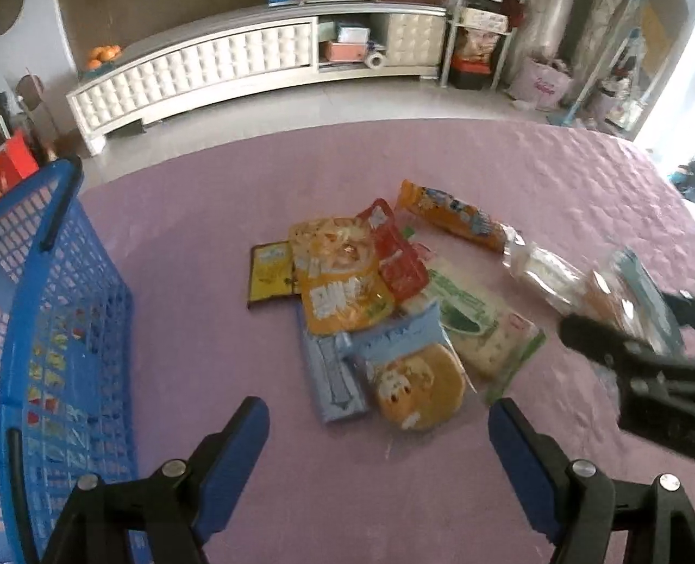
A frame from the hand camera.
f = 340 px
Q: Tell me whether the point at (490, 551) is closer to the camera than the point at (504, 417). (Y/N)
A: N
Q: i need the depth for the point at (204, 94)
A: 118.5 cm
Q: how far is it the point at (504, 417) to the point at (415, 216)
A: 20.7 cm
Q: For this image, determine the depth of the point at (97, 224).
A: 28.2 cm
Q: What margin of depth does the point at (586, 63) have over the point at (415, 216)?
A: 83.9 cm
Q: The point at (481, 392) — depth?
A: 19.0 cm
